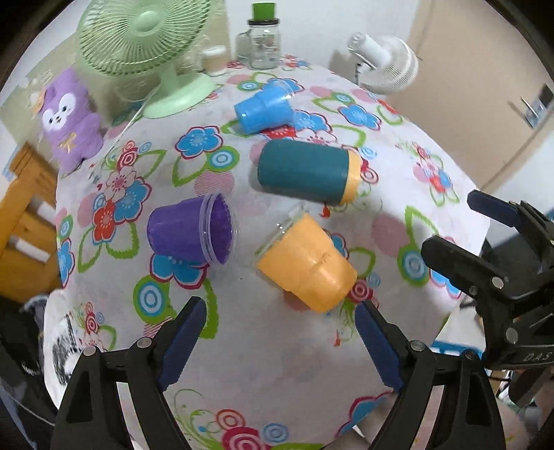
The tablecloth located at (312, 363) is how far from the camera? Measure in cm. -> Its depth is about 18.7 centimetres.
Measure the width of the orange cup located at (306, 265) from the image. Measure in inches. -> Something like 2.2 inches.
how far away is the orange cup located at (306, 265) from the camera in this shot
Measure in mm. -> It's about 162 millimetres away.
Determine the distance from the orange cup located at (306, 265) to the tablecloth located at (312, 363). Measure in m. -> Estimated: 0.108 metres.
